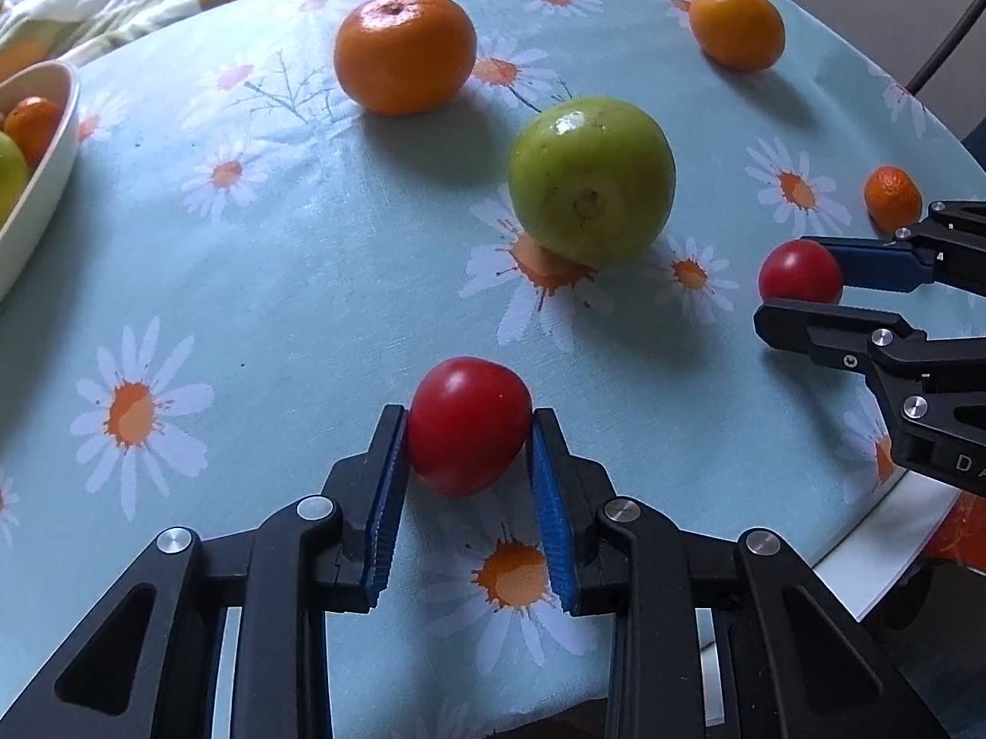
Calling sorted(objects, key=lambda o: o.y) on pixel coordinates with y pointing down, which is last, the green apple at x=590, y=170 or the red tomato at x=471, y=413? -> the red tomato
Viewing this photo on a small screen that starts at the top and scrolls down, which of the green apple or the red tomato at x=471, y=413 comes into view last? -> the red tomato
